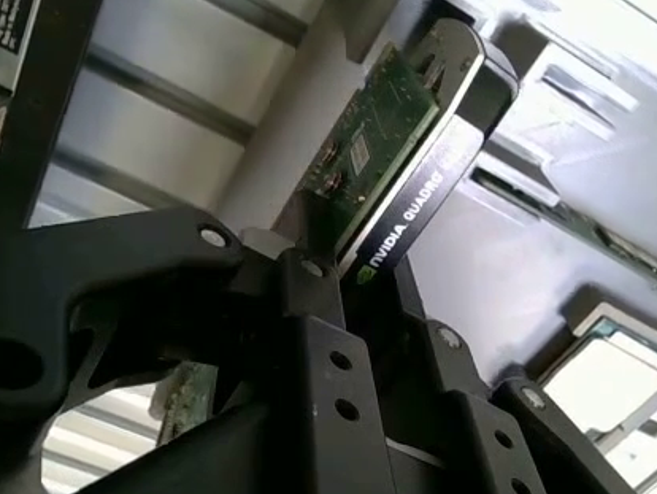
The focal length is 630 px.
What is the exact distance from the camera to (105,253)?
90mm

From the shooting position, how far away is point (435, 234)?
23.6 cm

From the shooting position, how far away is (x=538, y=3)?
0.655 ft

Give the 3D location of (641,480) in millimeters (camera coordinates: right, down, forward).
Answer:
(158, 118, 313)

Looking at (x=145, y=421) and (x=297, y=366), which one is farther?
(x=145, y=421)

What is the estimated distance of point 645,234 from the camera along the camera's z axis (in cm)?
23.6

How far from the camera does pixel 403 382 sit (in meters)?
0.116

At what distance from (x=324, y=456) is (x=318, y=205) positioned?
8.5 cm

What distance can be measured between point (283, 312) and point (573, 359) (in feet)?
0.603

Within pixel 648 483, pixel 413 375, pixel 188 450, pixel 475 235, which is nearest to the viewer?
pixel 188 450

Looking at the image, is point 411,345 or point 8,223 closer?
point 411,345

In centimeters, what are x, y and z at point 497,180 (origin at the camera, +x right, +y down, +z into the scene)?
(5.5, -2.1, 20.4)

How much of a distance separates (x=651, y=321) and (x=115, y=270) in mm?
232

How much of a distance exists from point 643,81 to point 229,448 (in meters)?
0.194

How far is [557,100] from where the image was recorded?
0.617 feet

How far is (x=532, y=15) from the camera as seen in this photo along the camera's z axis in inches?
7.86

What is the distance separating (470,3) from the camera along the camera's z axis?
0.163m

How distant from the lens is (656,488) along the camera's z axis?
31.7 centimetres

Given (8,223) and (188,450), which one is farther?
(8,223)

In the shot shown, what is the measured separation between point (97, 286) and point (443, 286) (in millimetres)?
181

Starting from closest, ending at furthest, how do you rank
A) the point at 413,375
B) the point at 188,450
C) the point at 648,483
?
the point at 188,450
the point at 413,375
the point at 648,483

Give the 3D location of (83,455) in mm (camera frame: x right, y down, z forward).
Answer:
(-122, 103, 305)
